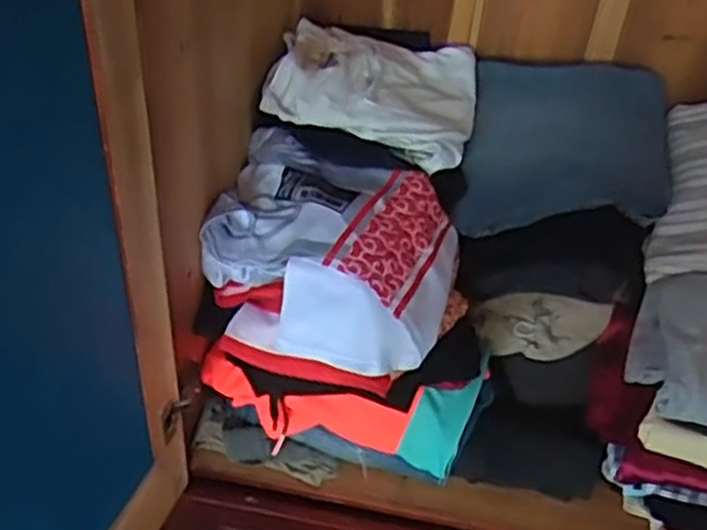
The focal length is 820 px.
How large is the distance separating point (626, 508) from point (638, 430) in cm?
14.2

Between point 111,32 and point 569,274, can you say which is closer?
point 111,32

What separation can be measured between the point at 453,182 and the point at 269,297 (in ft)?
0.85

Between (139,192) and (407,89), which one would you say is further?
(407,89)

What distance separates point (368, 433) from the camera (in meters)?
0.92

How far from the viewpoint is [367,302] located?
82.6 cm

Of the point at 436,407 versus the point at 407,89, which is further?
the point at 407,89

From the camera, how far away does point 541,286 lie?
98.8 cm

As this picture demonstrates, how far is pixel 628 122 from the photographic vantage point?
1034 mm

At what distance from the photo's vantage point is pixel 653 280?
0.96 m

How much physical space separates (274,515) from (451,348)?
0.29 metres

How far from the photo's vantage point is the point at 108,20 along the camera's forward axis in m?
0.57

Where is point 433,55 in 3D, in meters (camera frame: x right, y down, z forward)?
(0.106, -0.277, 1.083)

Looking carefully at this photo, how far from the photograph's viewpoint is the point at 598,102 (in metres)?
1.03

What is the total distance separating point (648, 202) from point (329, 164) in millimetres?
385

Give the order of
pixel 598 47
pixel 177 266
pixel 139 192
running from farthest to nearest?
pixel 598 47
pixel 177 266
pixel 139 192

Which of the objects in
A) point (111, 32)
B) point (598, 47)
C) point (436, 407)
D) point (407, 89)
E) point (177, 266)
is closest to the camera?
point (111, 32)

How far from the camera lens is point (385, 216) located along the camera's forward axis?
34.41 inches

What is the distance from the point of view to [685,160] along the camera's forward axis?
1015 mm

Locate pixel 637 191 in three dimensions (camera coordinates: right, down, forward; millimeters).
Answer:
(345, -89, 989)

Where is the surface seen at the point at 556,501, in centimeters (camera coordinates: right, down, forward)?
(24.1, 28.2, 97.3)

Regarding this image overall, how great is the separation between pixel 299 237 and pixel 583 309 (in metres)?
0.39

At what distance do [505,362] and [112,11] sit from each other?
2.100ft
